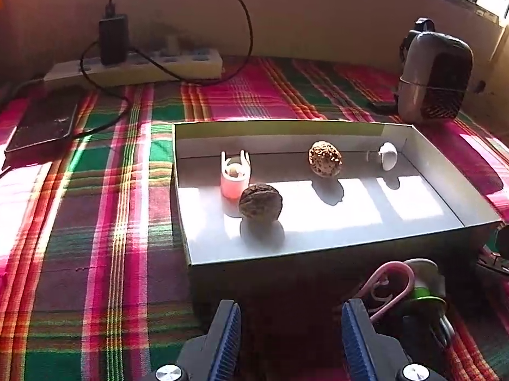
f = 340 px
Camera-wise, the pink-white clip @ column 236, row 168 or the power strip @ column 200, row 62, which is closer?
The pink-white clip.

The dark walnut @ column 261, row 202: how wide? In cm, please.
~2.9 cm.

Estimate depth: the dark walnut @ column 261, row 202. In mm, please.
~223 mm.

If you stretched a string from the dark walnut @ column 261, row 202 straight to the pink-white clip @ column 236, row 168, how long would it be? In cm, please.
~4.8 cm.

